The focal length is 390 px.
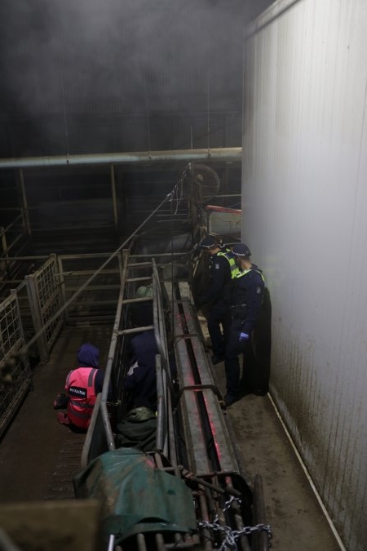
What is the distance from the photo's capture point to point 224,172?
37.8ft

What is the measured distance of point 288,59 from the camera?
3.91 meters

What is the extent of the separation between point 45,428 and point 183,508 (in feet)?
10.8

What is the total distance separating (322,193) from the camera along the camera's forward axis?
3293mm

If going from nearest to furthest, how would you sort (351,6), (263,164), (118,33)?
(351,6)
(263,164)
(118,33)

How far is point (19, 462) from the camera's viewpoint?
4293mm

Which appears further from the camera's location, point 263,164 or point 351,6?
point 263,164

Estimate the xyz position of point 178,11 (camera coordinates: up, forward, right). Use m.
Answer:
(5.80, 8.54, -0.12)

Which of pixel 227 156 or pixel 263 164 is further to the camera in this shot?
pixel 227 156

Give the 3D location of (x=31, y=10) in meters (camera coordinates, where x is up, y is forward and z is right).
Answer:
(5.70, 8.37, -3.27)

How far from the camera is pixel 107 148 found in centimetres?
1090

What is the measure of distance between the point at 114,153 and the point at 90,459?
314 inches

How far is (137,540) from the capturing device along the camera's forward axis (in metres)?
1.91

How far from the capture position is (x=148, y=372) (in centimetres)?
405

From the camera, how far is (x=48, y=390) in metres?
5.55

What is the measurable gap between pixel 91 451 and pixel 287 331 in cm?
260

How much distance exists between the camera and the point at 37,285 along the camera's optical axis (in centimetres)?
607

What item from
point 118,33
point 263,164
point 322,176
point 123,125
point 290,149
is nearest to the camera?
point 322,176

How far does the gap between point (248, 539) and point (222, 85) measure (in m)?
10.5

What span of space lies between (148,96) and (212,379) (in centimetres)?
864

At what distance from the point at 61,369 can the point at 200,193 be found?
5.53 meters

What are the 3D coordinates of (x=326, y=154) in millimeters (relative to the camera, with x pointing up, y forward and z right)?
(990, 3193, 1175)

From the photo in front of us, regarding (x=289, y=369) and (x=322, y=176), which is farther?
(x=289, y=369)
